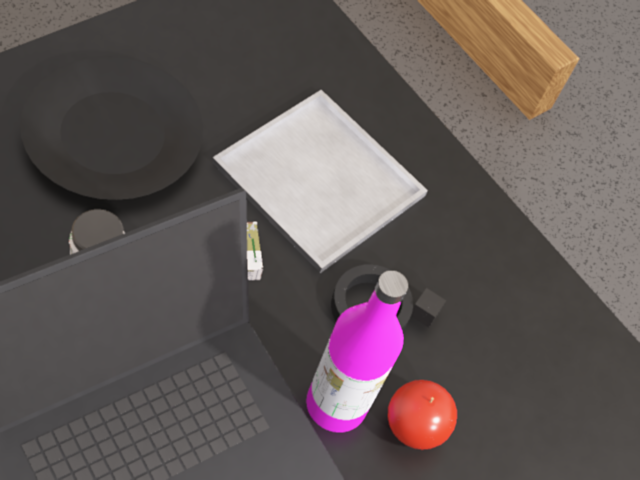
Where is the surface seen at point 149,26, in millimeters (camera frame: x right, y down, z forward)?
(-254, -318, 1585)

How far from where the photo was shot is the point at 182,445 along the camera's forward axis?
123.9cm

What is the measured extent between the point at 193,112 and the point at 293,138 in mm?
146

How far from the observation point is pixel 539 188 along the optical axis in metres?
2.63

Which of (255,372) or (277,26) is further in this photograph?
(277,26)

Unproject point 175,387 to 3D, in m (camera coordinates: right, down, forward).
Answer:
(-0.173, 0.177, 1.275)

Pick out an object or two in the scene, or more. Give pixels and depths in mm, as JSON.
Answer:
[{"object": "cube", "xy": [427, 307], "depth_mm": 1376}, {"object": "laptop", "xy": [148, 363], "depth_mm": 1281}]

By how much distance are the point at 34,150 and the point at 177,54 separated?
0.904 ft

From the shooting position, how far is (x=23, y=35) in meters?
2.60

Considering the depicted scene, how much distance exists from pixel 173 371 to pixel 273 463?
0.541 ft

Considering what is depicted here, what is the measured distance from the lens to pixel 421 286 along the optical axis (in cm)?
142.7

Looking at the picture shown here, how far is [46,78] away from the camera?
147.5cm

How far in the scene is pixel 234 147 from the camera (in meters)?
1.48

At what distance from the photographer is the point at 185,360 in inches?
51.06

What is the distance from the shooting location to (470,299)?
143.0 centimetres

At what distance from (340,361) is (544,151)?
5.473ft

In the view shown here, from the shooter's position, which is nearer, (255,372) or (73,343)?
(73,343)

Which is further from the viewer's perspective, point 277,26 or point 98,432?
point 277,26
